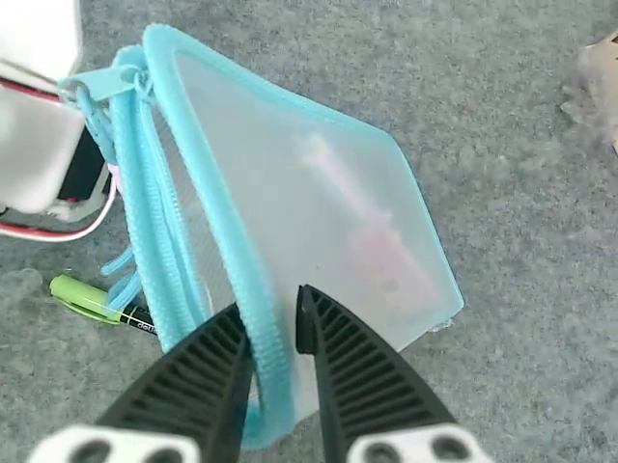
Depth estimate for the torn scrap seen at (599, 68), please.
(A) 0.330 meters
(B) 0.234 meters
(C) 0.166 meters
A
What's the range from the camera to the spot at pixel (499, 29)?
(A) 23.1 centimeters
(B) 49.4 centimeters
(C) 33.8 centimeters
C
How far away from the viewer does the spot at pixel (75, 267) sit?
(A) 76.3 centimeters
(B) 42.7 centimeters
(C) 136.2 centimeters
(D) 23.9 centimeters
D
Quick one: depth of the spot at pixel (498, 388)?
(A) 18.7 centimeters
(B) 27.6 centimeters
B
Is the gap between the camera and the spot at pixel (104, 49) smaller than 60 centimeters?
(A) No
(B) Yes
B
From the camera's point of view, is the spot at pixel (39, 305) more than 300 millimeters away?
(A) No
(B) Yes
A
